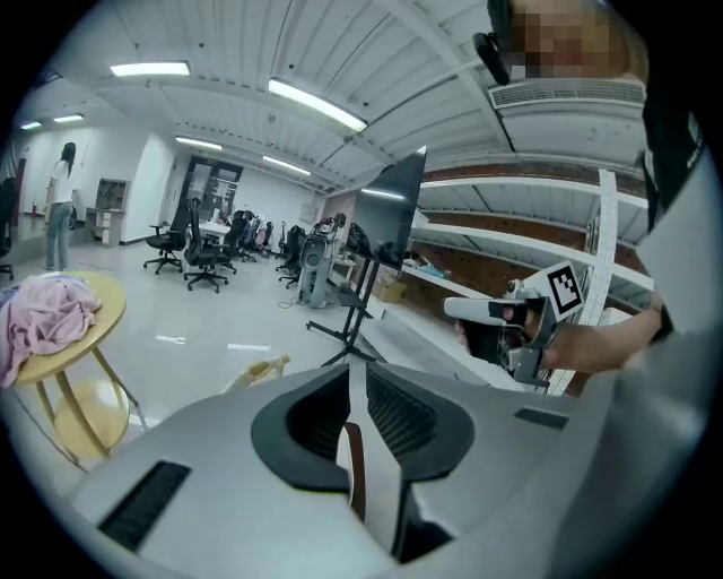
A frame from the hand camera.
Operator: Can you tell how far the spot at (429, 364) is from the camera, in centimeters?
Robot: 150.5 centimeters.
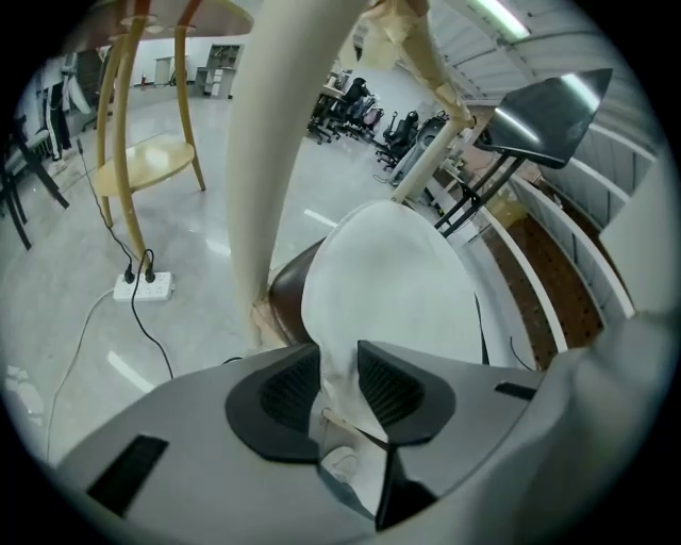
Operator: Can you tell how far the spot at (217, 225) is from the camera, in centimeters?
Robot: 58.5 centimeters.
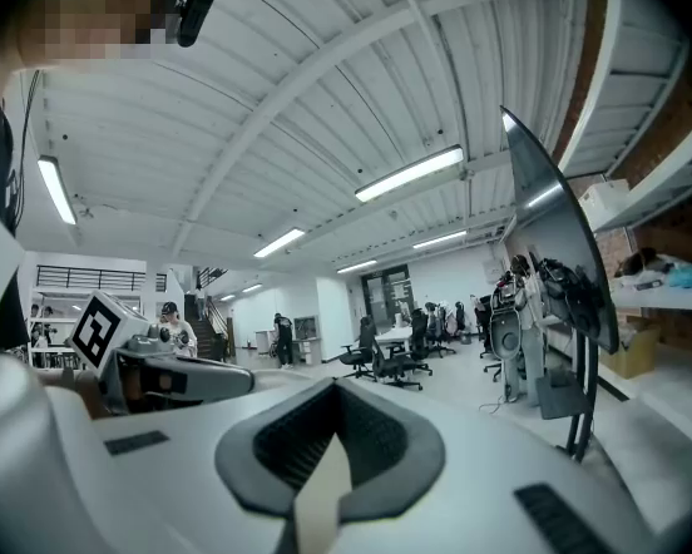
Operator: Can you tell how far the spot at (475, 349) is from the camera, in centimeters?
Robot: 340.7 centimeters.
